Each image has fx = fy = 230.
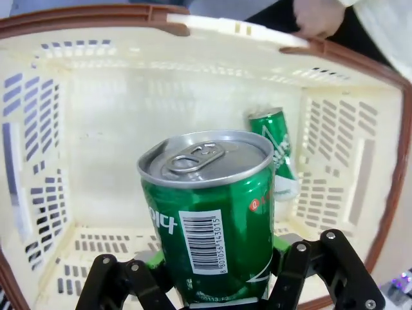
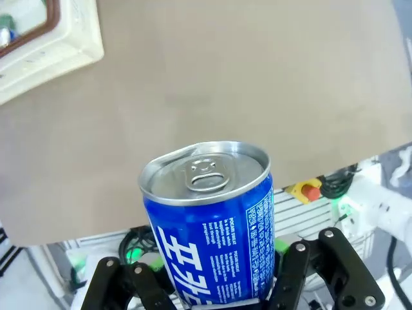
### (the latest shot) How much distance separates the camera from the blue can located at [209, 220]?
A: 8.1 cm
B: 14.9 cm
A

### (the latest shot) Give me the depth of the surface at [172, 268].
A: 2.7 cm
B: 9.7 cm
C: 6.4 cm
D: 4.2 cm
B

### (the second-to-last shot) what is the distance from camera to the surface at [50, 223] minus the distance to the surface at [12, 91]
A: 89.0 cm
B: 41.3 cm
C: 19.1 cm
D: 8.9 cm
D

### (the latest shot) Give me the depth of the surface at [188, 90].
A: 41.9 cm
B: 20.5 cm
A

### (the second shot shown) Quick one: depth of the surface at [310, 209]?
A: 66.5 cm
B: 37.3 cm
A

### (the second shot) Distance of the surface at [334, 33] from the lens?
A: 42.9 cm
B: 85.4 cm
A

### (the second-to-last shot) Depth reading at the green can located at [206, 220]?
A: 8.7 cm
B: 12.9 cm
A

